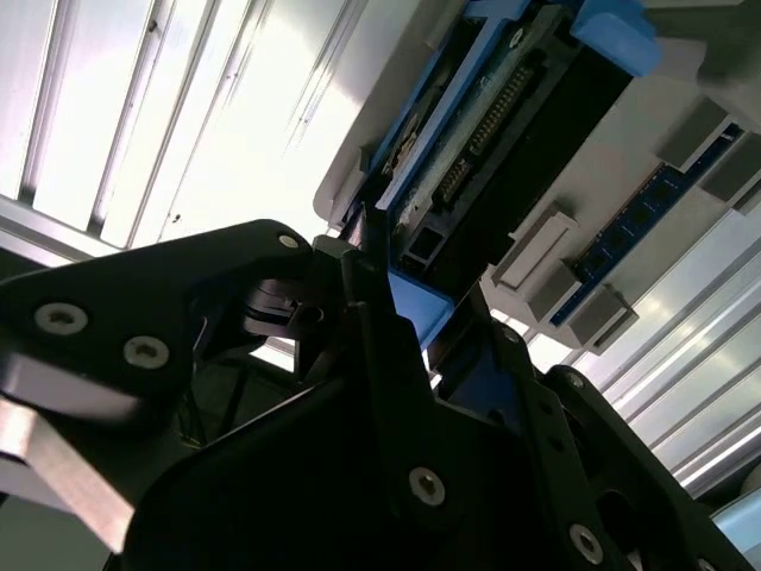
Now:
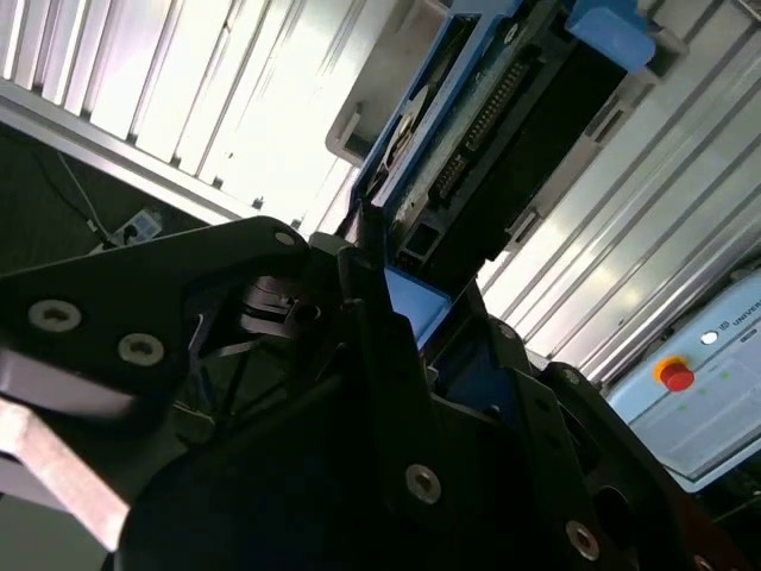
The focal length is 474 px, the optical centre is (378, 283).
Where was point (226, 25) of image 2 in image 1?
[155, 26]
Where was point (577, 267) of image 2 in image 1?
[671, 362]
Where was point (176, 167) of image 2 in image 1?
[97, 236]
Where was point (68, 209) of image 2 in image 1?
hidden
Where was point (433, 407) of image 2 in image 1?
on the gripper
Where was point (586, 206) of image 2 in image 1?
[695, 285]
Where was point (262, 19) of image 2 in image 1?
[209, 17]
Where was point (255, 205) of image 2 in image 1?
hidden
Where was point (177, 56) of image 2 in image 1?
[83, 73]
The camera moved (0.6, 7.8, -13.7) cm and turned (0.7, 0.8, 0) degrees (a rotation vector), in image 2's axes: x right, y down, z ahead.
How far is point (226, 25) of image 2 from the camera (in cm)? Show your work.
Match in image 1: (155, 26)
Lens distortion: small
Corrected for the turn = (155, 26) rotated by (-0.7, -0.8, 0) degrees = (148, 32)
Shift in x = 148 − 226 = -78 px
Pixels from centre = 148 − 378 = -230 px
Depth = (focal length × move right − pixels from centre × move ahead) / shift = (474 × 0.6 − (-230) × (-13.7)) / (-78) = (284.4 − 3151) / (-78) = -2866.6 / (-78) = 36.8 cm
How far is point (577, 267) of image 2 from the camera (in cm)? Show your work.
Match in image 1: (671, 362)
Lens distortion: small
Corrected for the turn = (671, 362) rotated by (-0.7, -0.8, 0) degrees = (663, 367)
Shift in y = 367 − 267 = 100 px
Pixels from centre = 367 − 283 = 84 px
Depth = (focal length × move down − pixels from centre × move ahead) / shift = (474 × 7.8 − 84 × (-13.7)) / 100 = (3697.2 − (-1150.8)) / 100 = 4848 / 100 = 48.5 cm
